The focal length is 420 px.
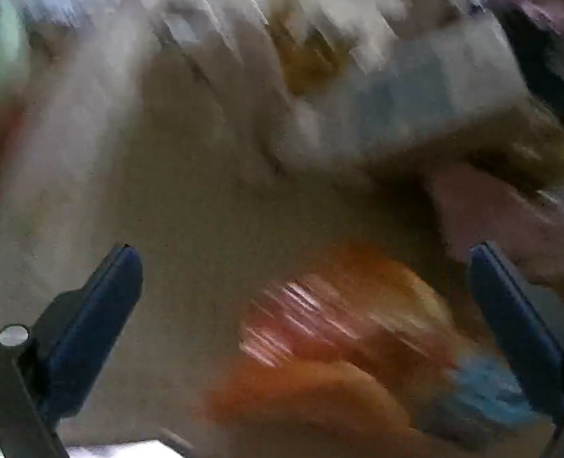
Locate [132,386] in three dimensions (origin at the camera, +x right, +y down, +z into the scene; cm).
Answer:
(-6.4, 7.1, 16.6)

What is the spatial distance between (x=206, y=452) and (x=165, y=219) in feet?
0.375

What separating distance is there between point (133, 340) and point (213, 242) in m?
0.063

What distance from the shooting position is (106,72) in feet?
0.810

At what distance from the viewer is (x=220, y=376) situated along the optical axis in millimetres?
175

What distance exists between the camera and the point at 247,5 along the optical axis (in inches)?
12.09

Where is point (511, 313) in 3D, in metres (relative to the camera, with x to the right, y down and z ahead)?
(0.051, 0.022, 0.085)

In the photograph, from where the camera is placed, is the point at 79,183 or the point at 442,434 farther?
the point at 79,183

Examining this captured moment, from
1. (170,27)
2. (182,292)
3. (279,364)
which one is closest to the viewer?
(279,364)

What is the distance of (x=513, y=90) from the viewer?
14.9 centimetres

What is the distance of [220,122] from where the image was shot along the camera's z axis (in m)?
0.243

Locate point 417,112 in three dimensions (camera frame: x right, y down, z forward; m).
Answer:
(0.062, -0.052, 0.179)

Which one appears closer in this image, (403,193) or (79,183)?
(79,183)

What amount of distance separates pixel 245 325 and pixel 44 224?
0.369 ft

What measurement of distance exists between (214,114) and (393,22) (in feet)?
0.392

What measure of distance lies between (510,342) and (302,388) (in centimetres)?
8.5

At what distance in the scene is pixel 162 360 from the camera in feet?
0.572

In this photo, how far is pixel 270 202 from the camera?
221mm

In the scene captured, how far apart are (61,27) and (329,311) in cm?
83.0

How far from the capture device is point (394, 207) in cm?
23.0

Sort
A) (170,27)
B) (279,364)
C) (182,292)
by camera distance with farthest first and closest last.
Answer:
(170,27)
(182,292)
(279,364)

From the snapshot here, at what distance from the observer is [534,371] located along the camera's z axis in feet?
0.242
